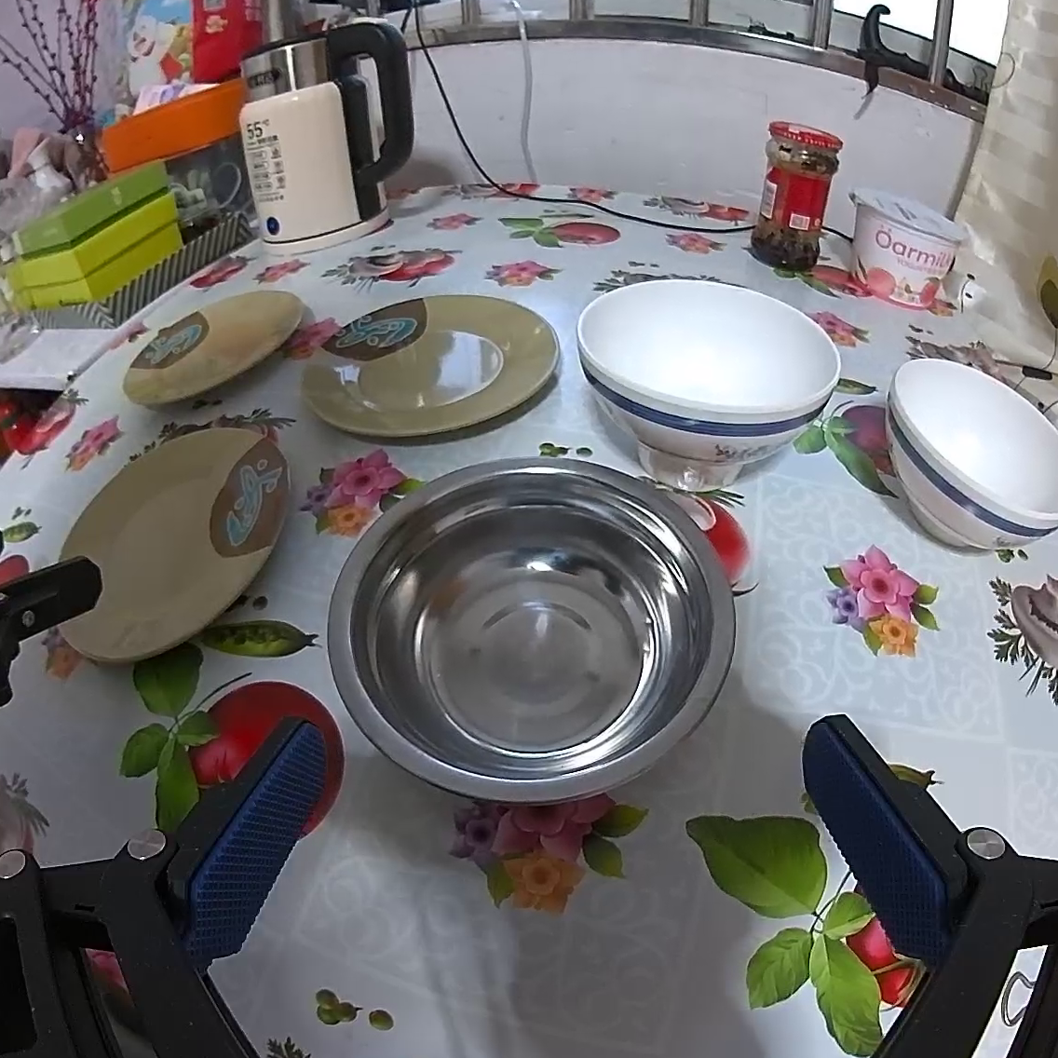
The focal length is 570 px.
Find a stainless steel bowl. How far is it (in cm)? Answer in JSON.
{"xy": [533, 627], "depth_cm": 21.6}
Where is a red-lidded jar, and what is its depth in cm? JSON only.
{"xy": [802, 155], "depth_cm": 35.6}
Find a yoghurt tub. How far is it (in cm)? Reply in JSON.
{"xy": [905, 244], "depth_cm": 37.3}
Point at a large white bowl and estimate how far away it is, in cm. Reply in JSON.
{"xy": [713, 374], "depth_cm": 26.1}
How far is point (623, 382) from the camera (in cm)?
20.0
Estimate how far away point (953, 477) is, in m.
0.190
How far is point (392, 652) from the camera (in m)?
0.190
